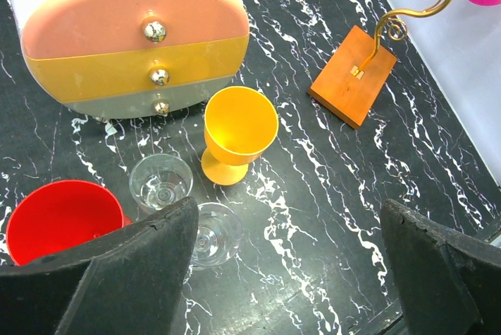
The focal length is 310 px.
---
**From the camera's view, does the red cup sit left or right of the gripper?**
left

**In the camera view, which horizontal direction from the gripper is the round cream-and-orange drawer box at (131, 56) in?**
left

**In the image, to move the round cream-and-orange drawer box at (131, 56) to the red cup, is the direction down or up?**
down

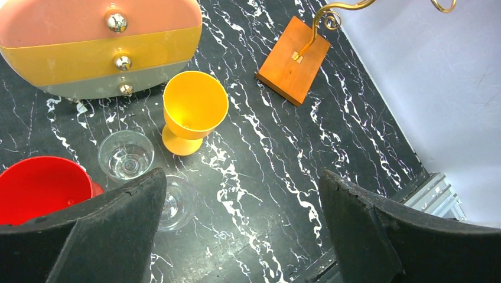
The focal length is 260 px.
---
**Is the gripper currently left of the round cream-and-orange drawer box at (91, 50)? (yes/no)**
no

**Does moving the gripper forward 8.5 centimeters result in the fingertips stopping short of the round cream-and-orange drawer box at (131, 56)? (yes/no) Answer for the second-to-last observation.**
yes

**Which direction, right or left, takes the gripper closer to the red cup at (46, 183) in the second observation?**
left

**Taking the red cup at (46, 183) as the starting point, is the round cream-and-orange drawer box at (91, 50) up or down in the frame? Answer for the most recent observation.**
up

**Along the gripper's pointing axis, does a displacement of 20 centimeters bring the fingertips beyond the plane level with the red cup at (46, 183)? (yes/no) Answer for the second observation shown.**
yes

